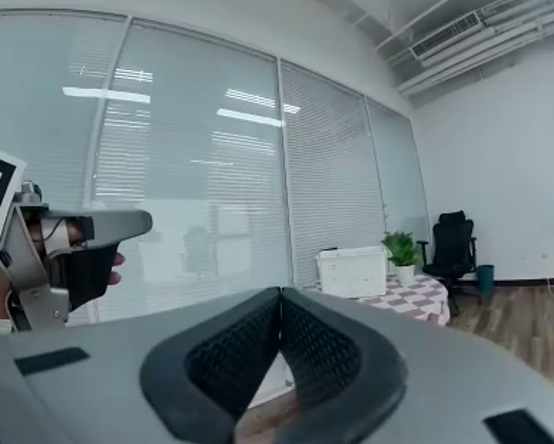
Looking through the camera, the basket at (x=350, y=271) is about 104 cm away.
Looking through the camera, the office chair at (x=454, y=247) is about 221 cm away.
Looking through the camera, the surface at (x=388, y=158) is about 209 cm away.
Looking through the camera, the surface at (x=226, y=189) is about 121 cm away.
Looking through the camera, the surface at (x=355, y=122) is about 185 cm away.
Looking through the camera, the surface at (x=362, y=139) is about 188 cm away.
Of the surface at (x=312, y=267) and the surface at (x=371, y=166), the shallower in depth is the surface at (x=312, y=267).
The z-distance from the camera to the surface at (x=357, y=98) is 192 cm.
